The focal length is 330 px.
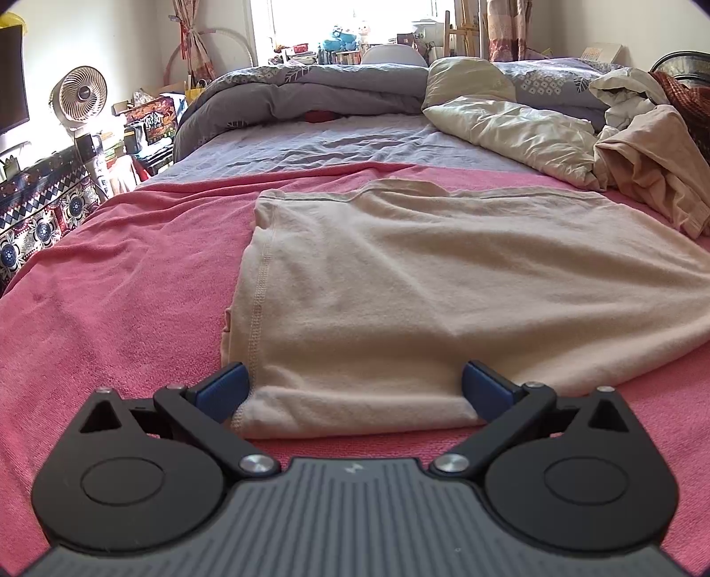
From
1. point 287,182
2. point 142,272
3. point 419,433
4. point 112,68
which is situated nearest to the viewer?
point 419,433

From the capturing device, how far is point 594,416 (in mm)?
69

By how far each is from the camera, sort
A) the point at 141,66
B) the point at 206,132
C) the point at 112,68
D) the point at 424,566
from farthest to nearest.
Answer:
the point at 141,66
the point at 112,68
the point at 206,132
the point at 424,566

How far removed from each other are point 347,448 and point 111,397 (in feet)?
0.295

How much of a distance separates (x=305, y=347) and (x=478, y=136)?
1.825ft

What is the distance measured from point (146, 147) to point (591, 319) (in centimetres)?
191.2

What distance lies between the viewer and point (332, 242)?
22.5cm

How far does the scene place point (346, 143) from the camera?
57.8 cm

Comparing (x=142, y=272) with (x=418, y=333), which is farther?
(x=142, y=272)

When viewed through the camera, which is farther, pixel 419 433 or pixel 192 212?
pixel 192 212

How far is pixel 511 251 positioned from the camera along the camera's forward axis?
21.4cm

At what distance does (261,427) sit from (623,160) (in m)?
0.562

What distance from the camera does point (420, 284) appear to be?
0.191 m

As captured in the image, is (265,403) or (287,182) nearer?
(265,403)

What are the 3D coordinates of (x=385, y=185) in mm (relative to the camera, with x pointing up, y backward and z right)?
(100, -311, 28)

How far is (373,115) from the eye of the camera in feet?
2.758

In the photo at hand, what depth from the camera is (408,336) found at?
0.514 feet

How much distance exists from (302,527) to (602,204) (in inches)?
16.48

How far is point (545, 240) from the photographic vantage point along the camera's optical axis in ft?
0.717

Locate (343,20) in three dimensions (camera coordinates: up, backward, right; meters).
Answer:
(2.398, -2.248, -0.117)

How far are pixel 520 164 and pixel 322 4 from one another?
293.1 cm

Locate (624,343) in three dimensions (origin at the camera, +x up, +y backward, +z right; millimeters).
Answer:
(-31, -141, 152)

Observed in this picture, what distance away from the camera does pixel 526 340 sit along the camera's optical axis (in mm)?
152
